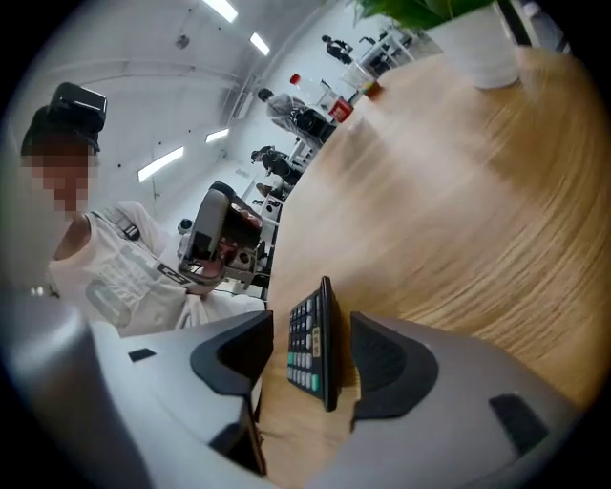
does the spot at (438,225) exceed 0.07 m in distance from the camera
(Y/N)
Y.
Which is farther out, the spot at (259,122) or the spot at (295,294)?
The spot at (259,122), by depth.
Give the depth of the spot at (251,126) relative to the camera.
Somewhere near 4.25 m.
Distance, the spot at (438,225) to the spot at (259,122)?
About 6.19 m.
